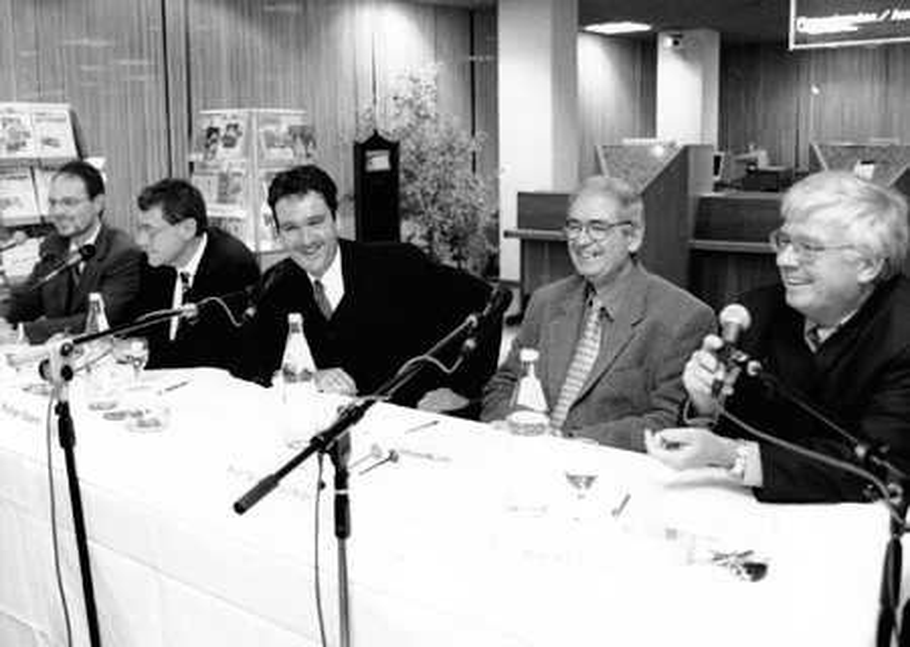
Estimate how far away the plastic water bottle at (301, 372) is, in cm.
246.3
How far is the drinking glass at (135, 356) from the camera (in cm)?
294.9
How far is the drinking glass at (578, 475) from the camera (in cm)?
197.8
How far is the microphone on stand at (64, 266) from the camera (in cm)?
276.4
